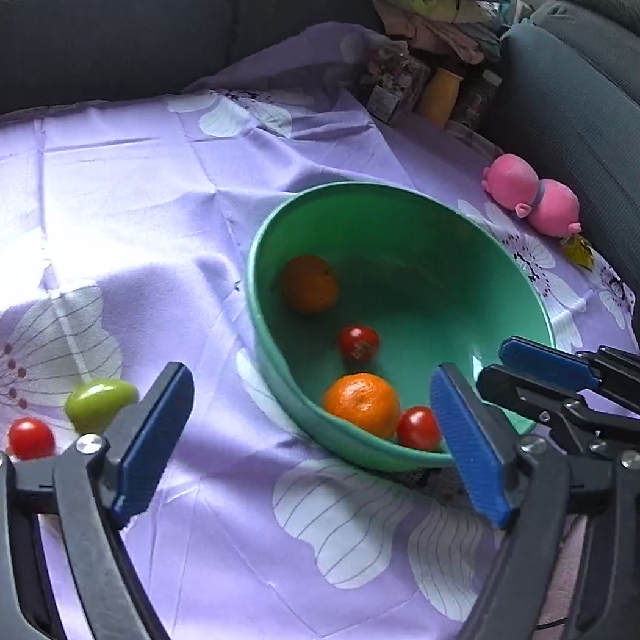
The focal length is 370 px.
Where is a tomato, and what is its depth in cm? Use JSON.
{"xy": [357, 341], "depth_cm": 24.1}
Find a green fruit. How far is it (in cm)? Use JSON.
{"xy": [96, 401], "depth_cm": 16.0}
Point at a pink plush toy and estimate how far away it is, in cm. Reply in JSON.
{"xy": [550, 206], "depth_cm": 48.6}
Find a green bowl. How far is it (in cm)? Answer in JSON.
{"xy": [421, 275], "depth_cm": 30.1}
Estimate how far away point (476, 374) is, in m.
0.257
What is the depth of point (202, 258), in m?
0.255
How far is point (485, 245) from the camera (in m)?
0.269
